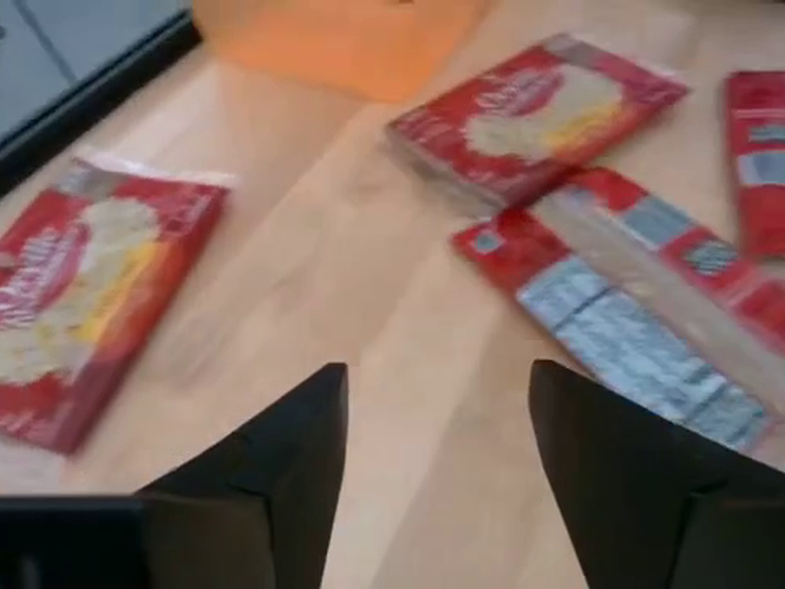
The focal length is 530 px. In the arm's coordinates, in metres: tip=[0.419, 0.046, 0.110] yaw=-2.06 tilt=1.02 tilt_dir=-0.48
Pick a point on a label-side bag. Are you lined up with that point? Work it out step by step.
Label-side bag: at (692, 334)
Where the gripper would land, going straight down: (422, 541)
Gap right in the picture ≈ 0.123 m
Gap up in the picture ≈ 0.081 m
Picture right, in the arm's axes = (cos(yaw), sin(yaw)) = (cos(-2.06), sin(-2.06)) = (-0.470, -0.883)
Picture up, in the arm's axes = (-sin(yaw), cos(yaw)) = (0.883, -0.470)
Move = gap right × picture right + gap up × picture up = 0.123 × (-0.470, -0.883) + 0.081 × (0.883, -0.470) = (0.014, -0.147) m
Goal = tip + move = (0.419, 0.046) + (0.014, -0.147) = (0.433, -0.101) m
Distance to move = √(0.014² + (-0.147)²) = 0.148 m
Lined up (within 0.02 m)? 0.148 ≥ 0.02, so no
